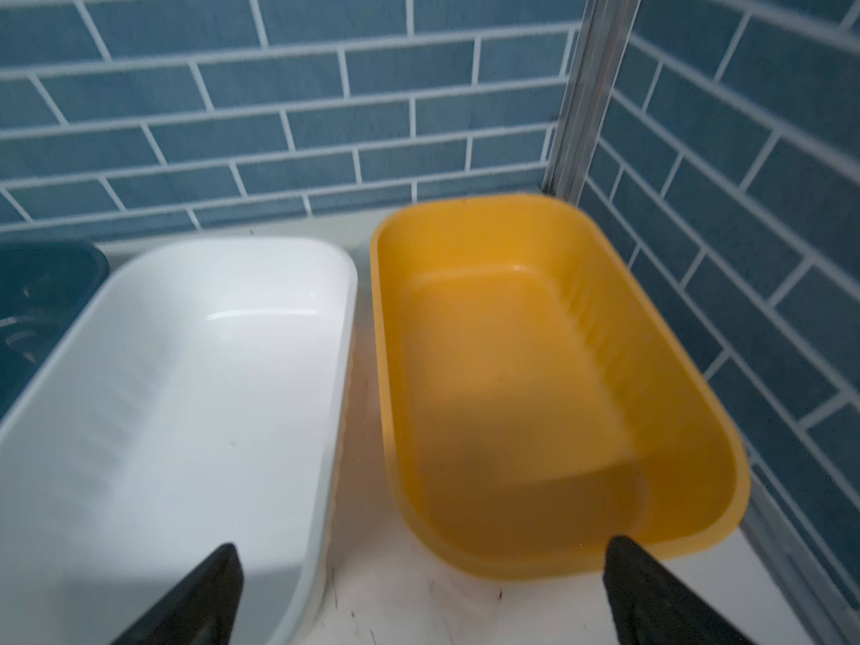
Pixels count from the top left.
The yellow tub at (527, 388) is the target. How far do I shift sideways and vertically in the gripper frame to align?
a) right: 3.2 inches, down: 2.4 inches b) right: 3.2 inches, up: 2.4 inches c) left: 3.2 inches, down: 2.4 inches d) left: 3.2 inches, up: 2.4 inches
a)
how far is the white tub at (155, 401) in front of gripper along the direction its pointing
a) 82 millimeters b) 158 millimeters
b)
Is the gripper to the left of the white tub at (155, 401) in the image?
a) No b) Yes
a)
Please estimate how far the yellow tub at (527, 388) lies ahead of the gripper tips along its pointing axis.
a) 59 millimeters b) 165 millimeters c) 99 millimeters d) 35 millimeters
b)
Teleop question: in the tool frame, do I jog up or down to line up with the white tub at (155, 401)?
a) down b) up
a)
